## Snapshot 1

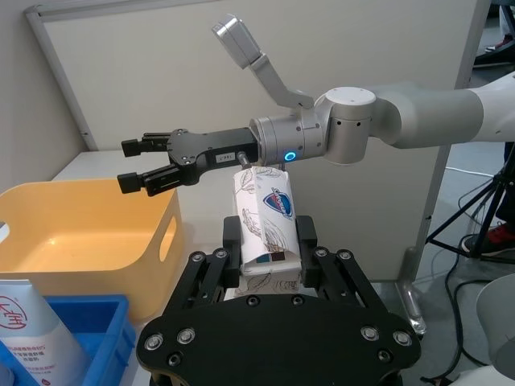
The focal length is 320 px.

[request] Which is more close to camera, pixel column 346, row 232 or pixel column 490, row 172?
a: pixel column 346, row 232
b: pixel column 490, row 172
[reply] a: pixel column 346, row 232
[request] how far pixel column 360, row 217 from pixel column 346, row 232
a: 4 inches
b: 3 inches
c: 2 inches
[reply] b: 3 inches
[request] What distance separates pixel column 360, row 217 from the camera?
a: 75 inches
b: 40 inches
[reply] b: 40 inches
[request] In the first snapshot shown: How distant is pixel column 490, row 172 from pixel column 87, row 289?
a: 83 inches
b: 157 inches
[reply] a: 83 inches
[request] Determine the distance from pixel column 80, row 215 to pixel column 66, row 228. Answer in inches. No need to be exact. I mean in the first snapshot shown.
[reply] 2 inches
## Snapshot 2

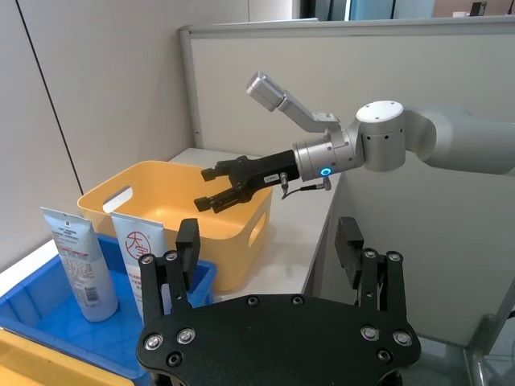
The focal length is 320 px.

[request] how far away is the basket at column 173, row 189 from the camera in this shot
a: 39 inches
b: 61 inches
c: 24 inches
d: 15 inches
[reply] c: 24 inches
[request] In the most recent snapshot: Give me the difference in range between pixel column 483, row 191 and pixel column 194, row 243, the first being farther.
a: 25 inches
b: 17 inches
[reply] a: 25 inches
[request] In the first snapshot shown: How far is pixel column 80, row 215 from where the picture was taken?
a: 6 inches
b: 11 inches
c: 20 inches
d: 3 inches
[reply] c: 20 inches
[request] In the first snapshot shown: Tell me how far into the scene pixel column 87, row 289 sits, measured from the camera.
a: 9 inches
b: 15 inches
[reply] b: 15 inches
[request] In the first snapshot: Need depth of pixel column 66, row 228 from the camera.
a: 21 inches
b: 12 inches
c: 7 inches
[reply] a: 21 inches
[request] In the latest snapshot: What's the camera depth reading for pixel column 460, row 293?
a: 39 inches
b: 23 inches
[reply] a: 39 inches
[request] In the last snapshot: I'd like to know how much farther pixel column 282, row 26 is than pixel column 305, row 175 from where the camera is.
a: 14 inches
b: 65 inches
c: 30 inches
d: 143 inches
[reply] a: 14 inches
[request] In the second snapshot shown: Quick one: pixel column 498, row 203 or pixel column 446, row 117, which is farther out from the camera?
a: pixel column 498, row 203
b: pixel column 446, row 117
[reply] a: pixel column 498, row 203
